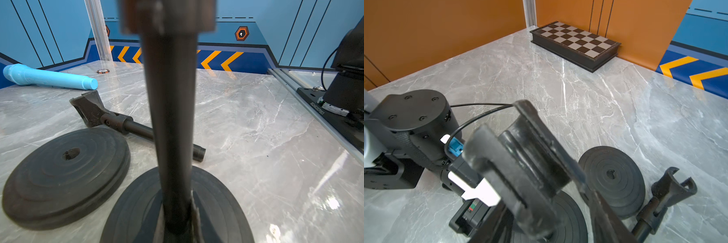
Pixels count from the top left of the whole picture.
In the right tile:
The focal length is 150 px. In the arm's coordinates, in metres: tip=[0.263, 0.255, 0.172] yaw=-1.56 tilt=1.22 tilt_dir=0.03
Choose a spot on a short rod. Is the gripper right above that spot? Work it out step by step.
Short rod: pixel (672, 186)
Where the gripper would land: (556, 234)
Gap right in the image ~ 0.164 m
Gap up in the image ~ 0.047 m
Image right, in the arm's axes = (cos(yaw), sin(yaw)) = (cos(-1.56), sin(-1.56)) = (0.011, -1.000)
Image up, in the arm's axes = (-sin(yaw), cos(yaw)) = (1.000, 0.011)
Move = gap right * image right + gap up * image up = 0.164 * (0.011, -1.000) + 0.047 * (1.000, 0.011) = (0.049, -0.163) m
Target = tip + move = (0.263, 0.255) + (0.049, -0.163) = (0.312, 0.092) m
Distance to move = sqrt(0.049**2 + (-0.163)**2) = 0.170 m
Lined up (within 0.02 m)? 0.170 >= 0.02, so no
